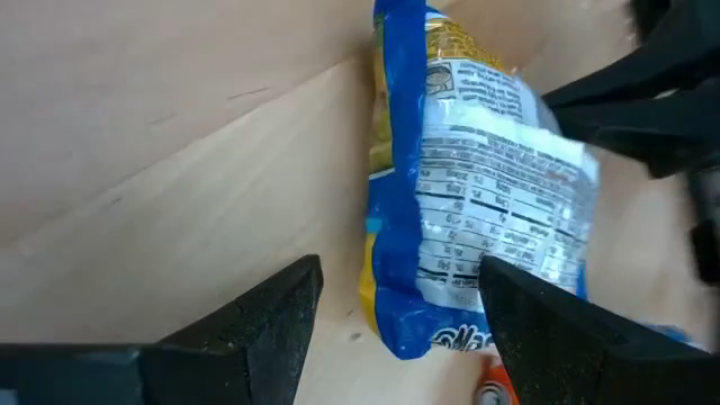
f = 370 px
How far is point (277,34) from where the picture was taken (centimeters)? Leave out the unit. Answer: 10.3
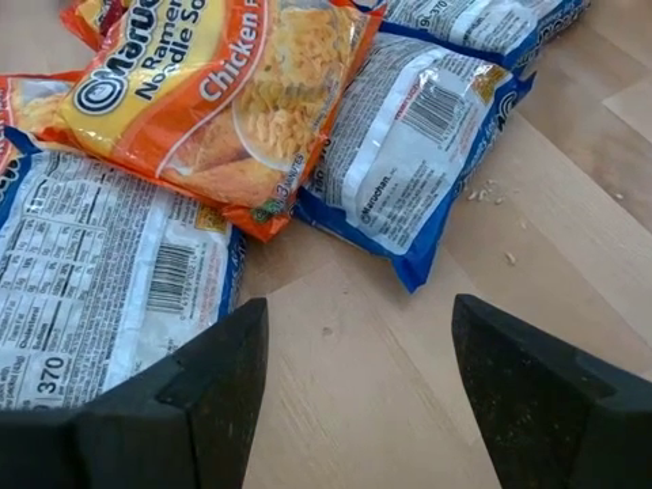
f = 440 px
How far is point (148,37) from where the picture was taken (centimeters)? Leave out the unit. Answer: 19.7
